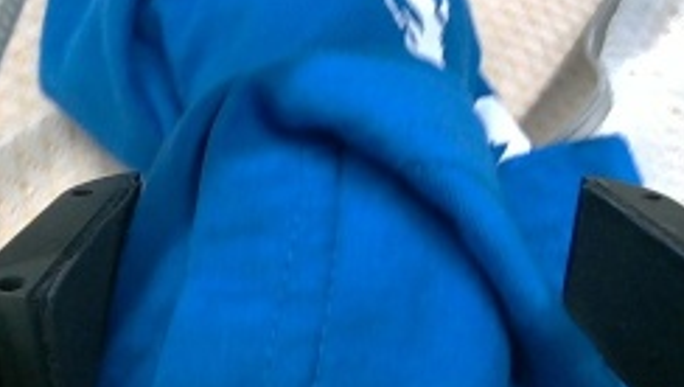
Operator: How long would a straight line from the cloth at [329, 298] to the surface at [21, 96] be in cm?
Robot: 11.0cm.
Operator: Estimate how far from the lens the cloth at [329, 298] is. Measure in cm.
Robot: 7.0cm.
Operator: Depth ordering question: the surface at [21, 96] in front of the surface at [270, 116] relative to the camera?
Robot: No.
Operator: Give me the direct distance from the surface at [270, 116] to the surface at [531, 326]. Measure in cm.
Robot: 4.4cm.
